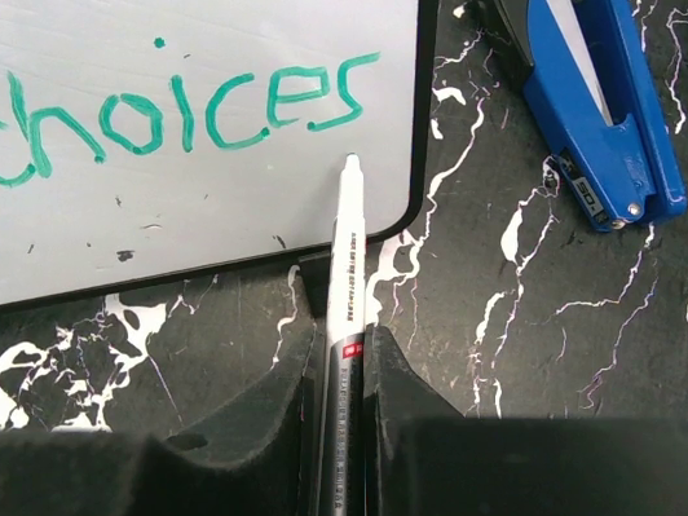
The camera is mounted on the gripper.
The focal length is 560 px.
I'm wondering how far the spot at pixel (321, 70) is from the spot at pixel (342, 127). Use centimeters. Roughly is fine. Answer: 2 centimeters
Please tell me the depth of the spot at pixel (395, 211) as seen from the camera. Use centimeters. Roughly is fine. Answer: 22 centimeters
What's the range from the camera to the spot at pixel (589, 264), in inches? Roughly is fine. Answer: 10 inches
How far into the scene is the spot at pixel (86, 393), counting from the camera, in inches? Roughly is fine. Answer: 9 inches
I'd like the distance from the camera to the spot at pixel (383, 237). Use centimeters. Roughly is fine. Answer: 23 centimeters
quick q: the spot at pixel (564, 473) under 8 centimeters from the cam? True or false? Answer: true
